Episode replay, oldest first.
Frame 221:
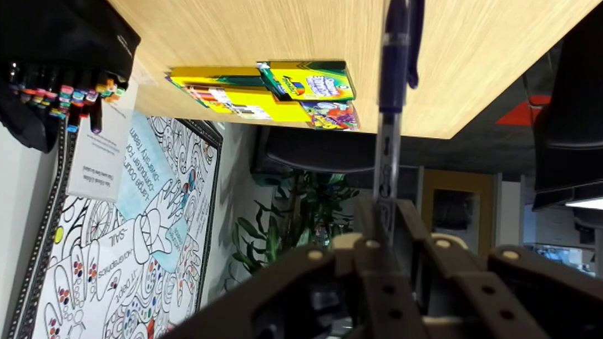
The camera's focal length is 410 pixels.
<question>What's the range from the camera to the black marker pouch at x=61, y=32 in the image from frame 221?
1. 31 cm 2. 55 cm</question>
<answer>2</answer>
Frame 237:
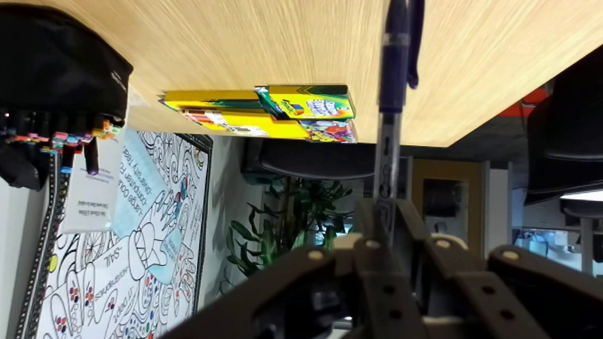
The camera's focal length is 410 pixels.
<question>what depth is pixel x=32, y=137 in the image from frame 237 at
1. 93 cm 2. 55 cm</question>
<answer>2</answer>
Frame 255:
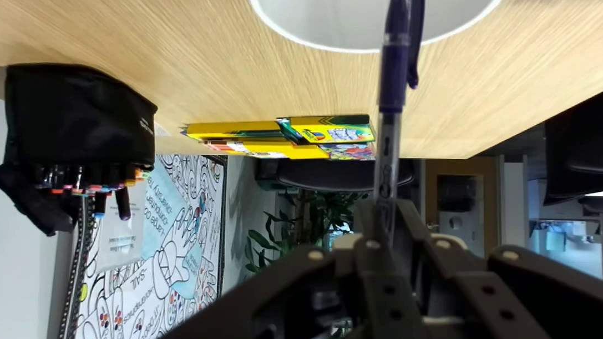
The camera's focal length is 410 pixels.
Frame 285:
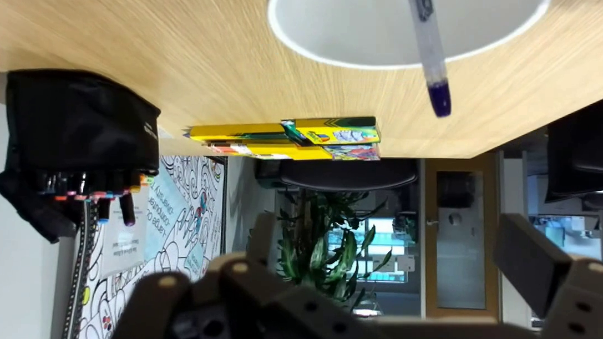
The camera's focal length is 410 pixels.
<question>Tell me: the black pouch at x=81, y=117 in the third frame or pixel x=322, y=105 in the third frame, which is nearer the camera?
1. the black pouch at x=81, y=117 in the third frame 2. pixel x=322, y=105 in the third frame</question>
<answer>1</answer>
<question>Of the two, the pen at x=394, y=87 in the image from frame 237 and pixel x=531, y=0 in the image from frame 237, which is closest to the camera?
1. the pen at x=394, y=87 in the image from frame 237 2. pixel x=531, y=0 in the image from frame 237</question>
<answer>1</answer>
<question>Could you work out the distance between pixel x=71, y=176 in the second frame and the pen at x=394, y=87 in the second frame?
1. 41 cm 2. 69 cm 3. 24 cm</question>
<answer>2</answer>
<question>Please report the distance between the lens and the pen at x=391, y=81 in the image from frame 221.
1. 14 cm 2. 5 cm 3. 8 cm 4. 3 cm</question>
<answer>1</answer>
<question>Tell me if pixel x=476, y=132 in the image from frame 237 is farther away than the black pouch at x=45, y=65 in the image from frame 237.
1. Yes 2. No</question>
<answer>1</answer>
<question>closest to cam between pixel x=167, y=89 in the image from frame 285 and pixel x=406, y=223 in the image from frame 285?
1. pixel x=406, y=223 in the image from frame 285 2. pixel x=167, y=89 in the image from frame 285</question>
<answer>2</answer>
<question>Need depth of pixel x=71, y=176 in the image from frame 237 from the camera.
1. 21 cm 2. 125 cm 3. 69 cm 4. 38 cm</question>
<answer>3</answer>
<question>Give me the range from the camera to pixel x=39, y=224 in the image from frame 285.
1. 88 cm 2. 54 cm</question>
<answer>2</answer>
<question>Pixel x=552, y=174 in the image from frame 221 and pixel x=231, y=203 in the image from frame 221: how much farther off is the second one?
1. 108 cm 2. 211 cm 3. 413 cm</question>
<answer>1</answer>
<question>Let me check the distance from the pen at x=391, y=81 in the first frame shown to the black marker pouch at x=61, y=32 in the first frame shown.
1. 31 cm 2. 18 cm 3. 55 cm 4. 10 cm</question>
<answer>3</answer>
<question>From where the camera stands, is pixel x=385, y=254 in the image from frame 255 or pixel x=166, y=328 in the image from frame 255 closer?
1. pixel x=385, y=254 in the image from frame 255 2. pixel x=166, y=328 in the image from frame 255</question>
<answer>1</answer>
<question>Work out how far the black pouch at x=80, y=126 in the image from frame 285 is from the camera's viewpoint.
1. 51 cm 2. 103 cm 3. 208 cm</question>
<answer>1</answer>
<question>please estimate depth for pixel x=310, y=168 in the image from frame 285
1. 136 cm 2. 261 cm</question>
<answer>1</answer>
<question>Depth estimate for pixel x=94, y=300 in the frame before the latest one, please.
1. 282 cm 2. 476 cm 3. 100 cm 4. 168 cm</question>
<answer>3</answer>
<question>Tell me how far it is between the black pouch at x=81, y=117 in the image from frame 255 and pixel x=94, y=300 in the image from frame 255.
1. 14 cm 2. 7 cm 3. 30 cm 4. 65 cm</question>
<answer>4</answer>
